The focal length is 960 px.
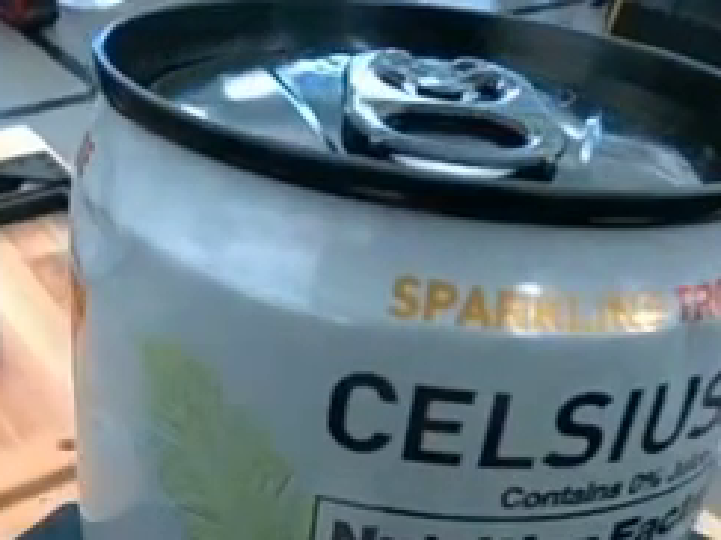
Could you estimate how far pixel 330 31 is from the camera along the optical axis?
9.2 centimetres

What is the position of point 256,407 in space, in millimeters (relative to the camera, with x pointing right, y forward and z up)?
(-7, 61, -9)

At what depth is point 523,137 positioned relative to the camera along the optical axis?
0.076 m

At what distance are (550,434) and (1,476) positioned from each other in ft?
1.882

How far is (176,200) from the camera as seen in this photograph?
62 millimetres

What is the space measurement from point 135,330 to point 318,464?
1.6cm

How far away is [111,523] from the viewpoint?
7.3 centimetres

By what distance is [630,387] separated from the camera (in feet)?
0.203

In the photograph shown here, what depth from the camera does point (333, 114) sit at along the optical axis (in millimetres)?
78

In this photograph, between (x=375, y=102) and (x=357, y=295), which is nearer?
(x=357, y=295)

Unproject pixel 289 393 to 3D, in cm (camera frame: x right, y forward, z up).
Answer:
(-0.5, 6.0, -0.8)

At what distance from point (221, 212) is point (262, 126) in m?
0.016

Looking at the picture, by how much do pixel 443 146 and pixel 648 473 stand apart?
0.089ft

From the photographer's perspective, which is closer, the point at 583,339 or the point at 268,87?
the point at 583,339

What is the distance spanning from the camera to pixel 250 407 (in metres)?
0.061

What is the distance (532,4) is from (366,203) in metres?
4.281

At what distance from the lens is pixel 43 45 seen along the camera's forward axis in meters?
3.445

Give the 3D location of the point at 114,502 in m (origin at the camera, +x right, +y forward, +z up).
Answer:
(-0.019, 0.071, -0.018)

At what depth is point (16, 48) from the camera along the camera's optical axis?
3397mm
